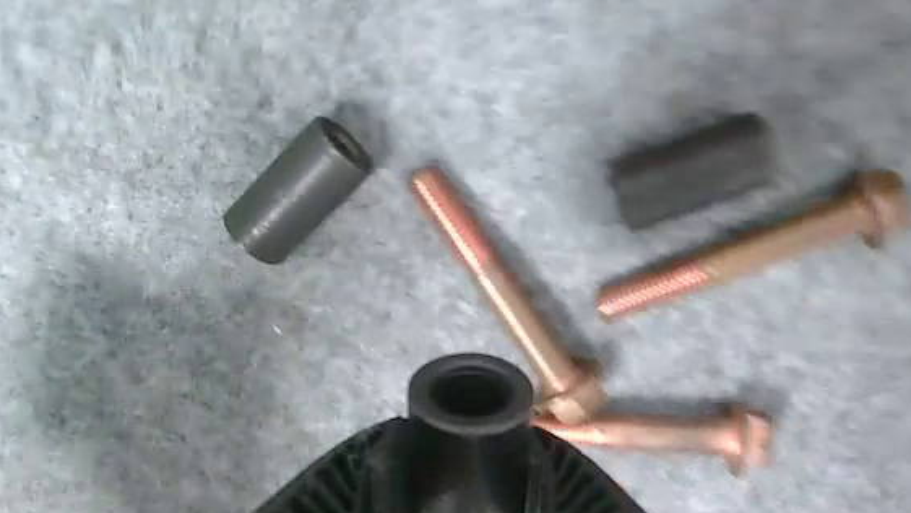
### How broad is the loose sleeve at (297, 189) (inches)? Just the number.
0.7

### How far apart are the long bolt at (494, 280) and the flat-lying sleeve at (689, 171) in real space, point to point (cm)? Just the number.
5.3

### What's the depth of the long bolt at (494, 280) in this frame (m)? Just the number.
0.183

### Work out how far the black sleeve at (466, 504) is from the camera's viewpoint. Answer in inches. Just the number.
4.6

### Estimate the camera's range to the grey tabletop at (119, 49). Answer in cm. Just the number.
17.3

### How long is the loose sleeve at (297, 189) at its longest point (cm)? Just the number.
3.7

